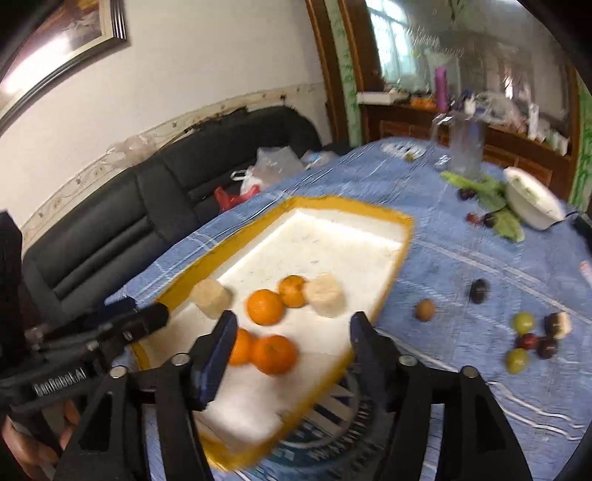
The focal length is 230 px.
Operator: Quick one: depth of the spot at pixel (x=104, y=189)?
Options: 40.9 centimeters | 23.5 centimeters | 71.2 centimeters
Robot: 71.2 centimeters
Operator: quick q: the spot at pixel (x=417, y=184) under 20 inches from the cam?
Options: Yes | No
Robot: Yes
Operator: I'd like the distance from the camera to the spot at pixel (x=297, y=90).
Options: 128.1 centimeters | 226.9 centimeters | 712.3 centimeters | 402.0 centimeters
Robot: 128.1 centimeters
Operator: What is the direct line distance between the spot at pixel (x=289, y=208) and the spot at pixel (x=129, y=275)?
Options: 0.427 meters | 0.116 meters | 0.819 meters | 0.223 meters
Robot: 0.819 meters
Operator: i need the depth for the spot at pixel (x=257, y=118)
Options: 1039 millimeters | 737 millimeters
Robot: 1039 millimeters
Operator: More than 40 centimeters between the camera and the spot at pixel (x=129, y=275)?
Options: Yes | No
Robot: Yes
